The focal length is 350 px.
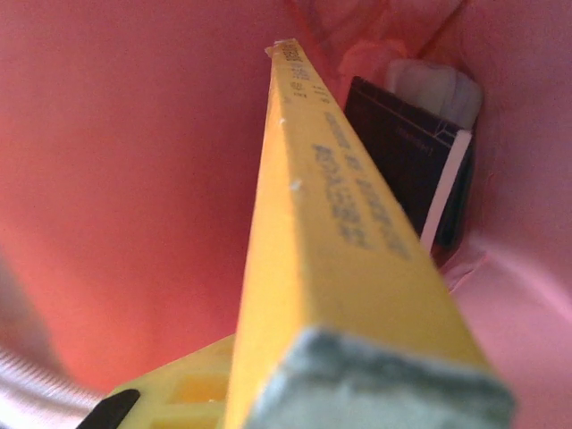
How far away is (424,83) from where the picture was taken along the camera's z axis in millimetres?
290

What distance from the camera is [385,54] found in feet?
1.07

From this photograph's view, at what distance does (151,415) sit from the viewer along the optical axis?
5.6 cm

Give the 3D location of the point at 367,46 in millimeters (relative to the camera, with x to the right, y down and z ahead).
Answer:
(78, -164, 334)

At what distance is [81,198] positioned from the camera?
0.27m

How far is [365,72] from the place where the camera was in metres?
0.34

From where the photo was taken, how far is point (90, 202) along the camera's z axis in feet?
0.91

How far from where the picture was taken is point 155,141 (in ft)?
0.94

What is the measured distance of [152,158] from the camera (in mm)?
289

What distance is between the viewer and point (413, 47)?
0.32 meters
